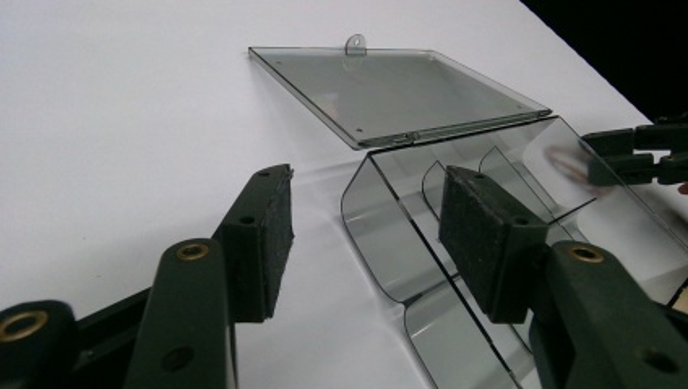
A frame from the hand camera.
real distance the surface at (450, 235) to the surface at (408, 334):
75 millimeters
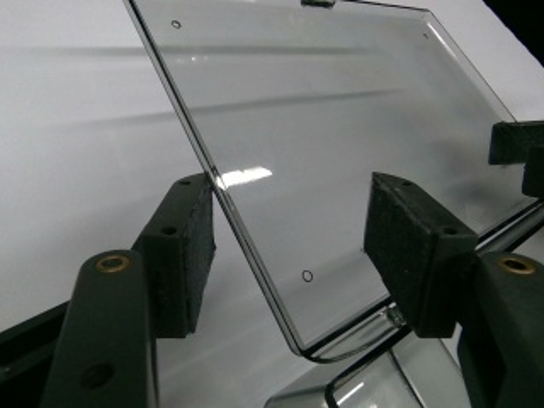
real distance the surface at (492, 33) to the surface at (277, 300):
458 millimeters
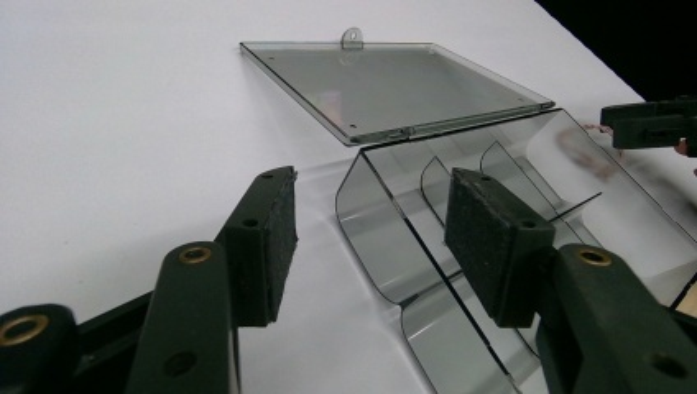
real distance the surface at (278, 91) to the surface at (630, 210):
236 millimeters
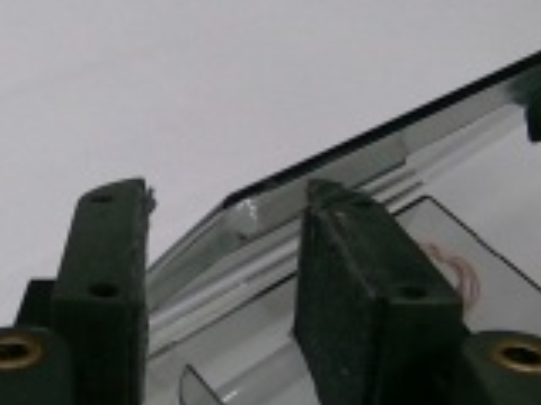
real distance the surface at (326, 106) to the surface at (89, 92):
126 millimeters
